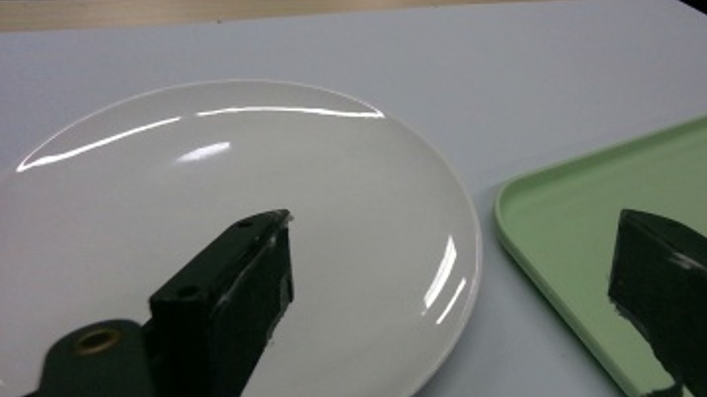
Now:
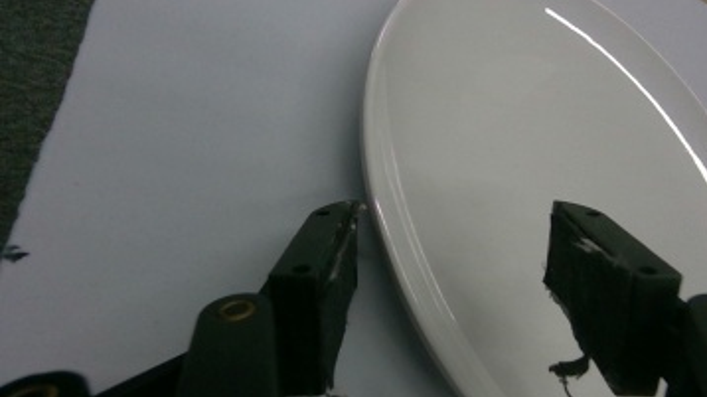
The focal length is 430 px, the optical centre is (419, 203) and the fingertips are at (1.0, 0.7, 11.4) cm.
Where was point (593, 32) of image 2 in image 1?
[259, 101]
